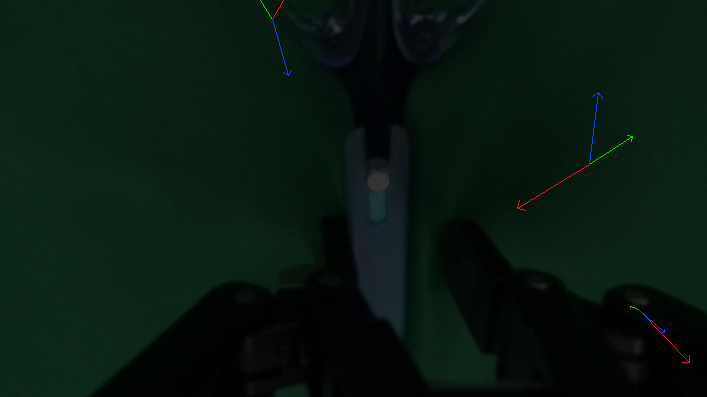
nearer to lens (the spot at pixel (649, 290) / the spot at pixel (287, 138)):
The spot at pixel (649, 290).
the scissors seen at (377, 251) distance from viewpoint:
16 cm.
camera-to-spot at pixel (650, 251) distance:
18 cm.
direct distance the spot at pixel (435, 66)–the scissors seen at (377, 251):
5 cm.
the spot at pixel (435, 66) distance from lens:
15 cm.
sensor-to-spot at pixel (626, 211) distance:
17 cm.
